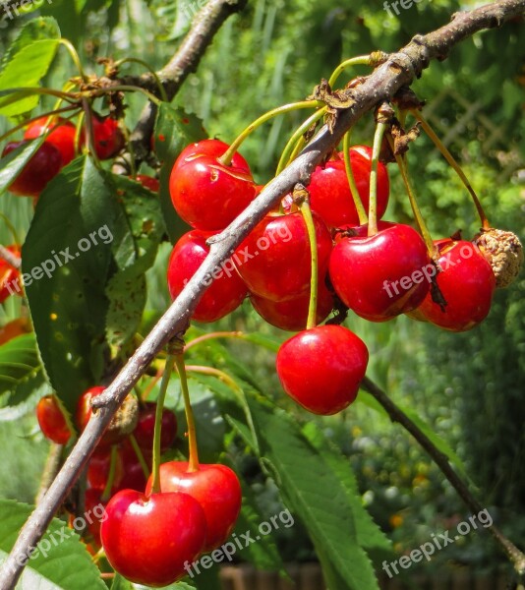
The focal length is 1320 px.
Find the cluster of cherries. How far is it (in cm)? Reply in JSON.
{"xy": [341, 266], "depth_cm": 27.5}
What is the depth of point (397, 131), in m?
0.28
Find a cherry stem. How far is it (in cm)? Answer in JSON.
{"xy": [159, 422], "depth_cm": 28.2}
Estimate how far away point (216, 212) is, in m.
0.29
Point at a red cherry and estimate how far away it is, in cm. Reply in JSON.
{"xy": [152, 535], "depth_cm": 27.9}
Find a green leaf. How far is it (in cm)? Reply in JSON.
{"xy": [167, 153], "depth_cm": 35.8}
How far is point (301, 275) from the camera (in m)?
0.28
